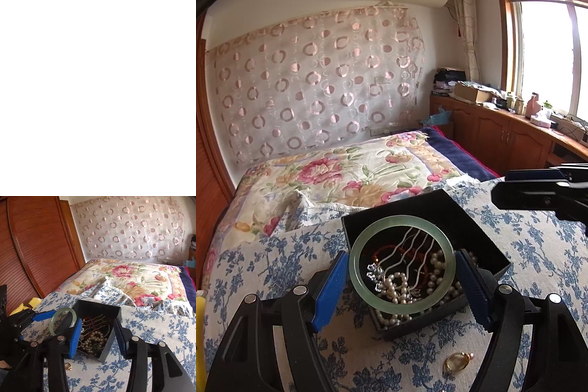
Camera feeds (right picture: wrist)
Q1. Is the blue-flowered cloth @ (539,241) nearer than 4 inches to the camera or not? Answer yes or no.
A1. no

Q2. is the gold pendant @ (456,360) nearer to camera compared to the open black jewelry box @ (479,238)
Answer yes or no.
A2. yes

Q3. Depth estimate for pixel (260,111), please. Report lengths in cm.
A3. 137.3 centimeters

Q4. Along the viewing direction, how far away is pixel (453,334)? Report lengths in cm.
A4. 13.5 centimeters

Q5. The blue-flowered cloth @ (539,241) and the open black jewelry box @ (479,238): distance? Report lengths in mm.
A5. 138 millimeters

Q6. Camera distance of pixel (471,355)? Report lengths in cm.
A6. 10.8 centimeters

